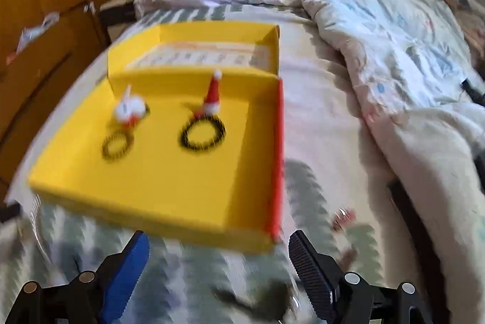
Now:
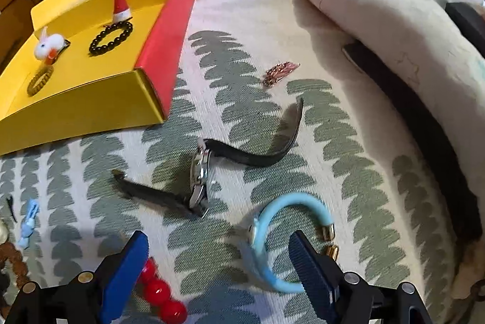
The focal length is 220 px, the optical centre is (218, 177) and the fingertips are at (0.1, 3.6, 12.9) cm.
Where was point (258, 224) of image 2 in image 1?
out of view
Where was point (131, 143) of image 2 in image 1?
[233, 263]
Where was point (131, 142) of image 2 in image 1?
[233, 262]
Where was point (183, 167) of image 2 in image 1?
[272, 292]
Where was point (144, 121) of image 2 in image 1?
[247, 249]
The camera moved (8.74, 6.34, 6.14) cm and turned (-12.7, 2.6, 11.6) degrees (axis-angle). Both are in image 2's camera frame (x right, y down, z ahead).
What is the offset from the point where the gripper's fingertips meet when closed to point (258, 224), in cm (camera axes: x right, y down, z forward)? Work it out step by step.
Match in image 1: out of view, so can't triangulate
Depth ≈ 12.4 cm
Right of the camera ≈ 2.4 cm
Down from the camera ≈ 2.7 cm
Offset = (right, down, depth) − fingertips = (2.4, 2.7, 12.4) − (0.1, 3.6, 12.9) = (2.3, -0.9, -0.5) cm
Would the fingertips close on that exact spot? maybe
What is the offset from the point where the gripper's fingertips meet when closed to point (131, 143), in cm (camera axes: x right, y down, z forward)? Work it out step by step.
Match in image 1: (233, 263)
Lens distortion: too large to triangulate
Depth ≈ 16.3 cm
Right of the camera ≈ -6.9 cm
Down from the camera ≈ -2.7 cm
Offset = (right, down, depth) − fingertips = (-6.9, -2.7, 16.3) − (0.1, 3.6, 12.9) = (-7.0, -6.3, 3.4) cm
Would the fingertips close on that exact spot? no
